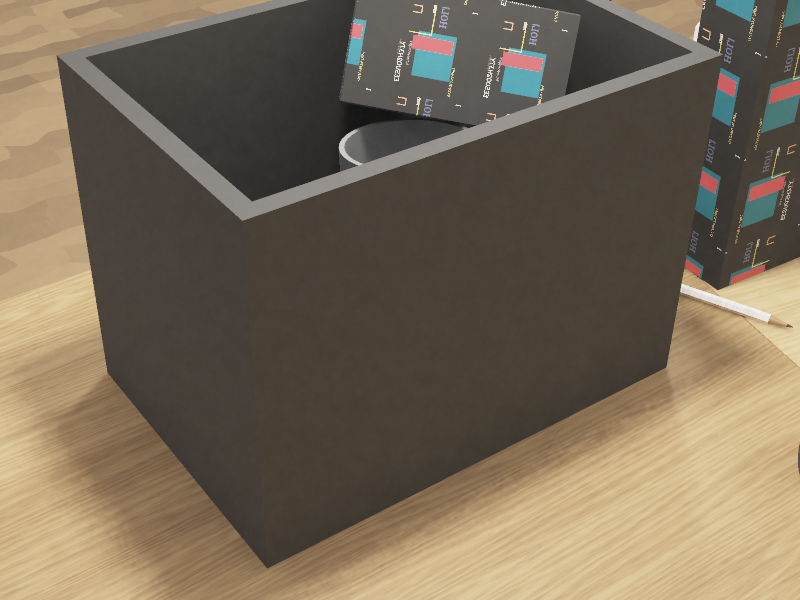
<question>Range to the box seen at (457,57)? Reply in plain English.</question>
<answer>Close to 27.3 inches.</answer>
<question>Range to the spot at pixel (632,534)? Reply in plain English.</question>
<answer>Close to 27.1 inches.</answer>
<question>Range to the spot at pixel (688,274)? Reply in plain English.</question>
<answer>Close to 35.2 inches.</answer>
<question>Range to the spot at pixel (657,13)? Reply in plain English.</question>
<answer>Close to 116.5 inches.</answer>
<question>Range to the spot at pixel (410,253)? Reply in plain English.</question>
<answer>Close to 24.0 inches.</answer>
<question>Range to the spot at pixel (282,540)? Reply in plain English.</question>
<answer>Close to 26.0 inches.</answer>
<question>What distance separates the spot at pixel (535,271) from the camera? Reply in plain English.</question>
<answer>26.6 inches or so.</answer>
